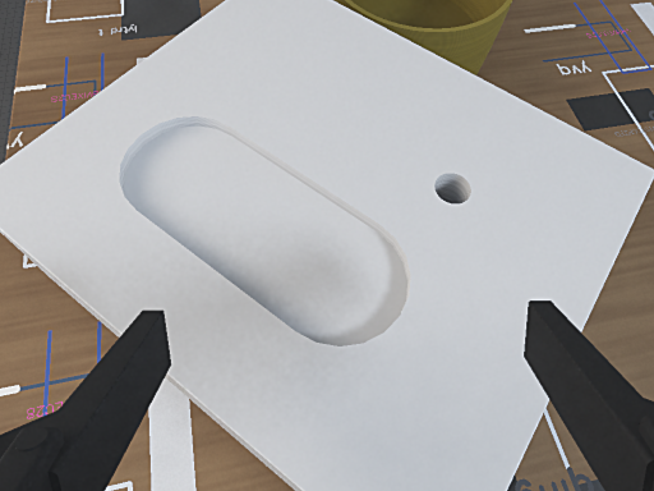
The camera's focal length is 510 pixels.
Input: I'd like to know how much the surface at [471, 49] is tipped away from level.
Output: 88 degrees
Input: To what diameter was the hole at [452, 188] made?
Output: 0.5 in
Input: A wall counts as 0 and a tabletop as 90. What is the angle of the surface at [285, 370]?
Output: 90 degrees
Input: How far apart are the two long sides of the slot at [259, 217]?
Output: 1.9 in
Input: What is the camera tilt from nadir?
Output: 26 degrees
